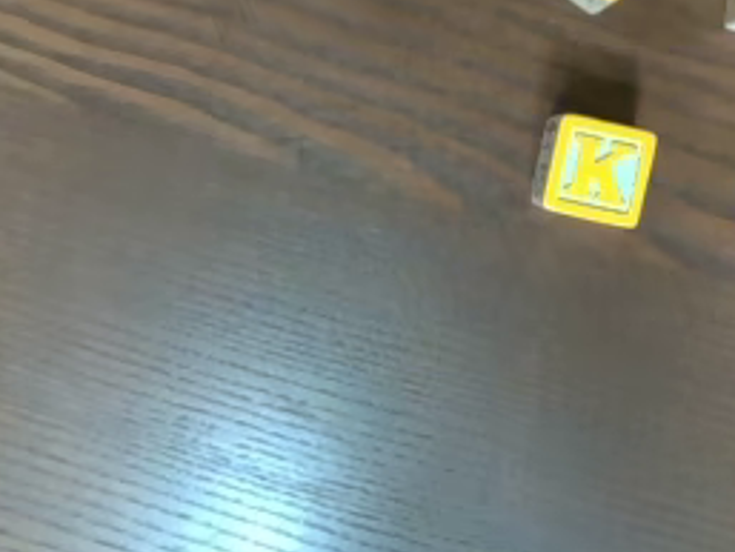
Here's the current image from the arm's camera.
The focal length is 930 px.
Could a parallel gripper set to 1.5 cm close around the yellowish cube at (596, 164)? No.
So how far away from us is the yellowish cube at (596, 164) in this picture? 28.5 cm.
